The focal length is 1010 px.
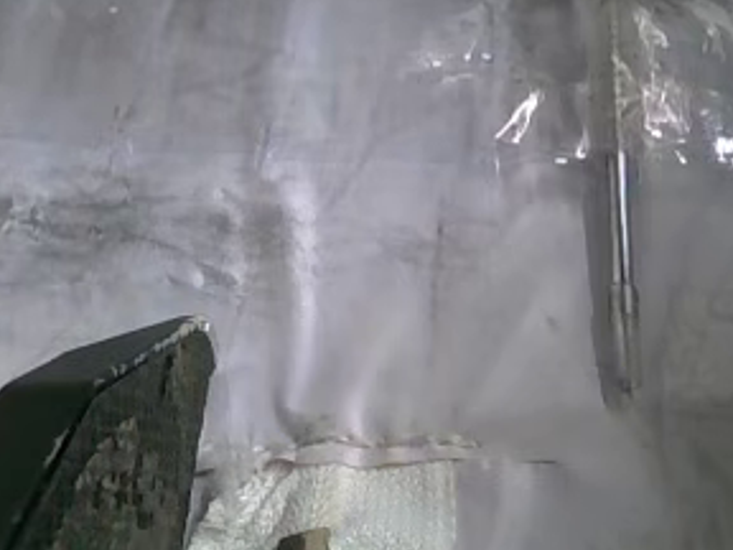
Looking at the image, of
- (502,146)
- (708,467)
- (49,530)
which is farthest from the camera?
(502,146)

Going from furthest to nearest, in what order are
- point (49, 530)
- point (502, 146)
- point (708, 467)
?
point (502, 146) → point (708, 467) → point (49, 530)

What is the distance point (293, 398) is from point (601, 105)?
0.06 metres

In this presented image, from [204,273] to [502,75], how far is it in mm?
51

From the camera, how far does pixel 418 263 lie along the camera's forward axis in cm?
11.8

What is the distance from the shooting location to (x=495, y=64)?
0.461 feet

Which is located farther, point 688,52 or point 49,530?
point 688,52

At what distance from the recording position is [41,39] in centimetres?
14.9

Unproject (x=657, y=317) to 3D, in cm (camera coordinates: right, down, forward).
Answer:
(3.3, 0.5, 11.1)

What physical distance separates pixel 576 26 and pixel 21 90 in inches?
3.13

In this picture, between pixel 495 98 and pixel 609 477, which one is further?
pixel 495 98

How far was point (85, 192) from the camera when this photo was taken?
0.13m

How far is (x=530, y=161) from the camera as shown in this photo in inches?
5.03

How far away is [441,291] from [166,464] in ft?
0.13

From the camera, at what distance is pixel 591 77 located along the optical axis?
0.14m

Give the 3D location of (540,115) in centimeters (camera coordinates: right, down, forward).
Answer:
(2.4, -2.2, 13.3)

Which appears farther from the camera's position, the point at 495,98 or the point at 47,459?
the point at 495,98

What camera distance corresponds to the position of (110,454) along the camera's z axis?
0.249ft

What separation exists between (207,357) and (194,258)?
0.02 m

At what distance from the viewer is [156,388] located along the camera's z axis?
0.278 feet

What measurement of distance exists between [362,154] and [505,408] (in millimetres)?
42

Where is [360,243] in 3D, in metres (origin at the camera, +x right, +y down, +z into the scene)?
(-0.001, -0.004, 0.121)

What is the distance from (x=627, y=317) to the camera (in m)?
0.11
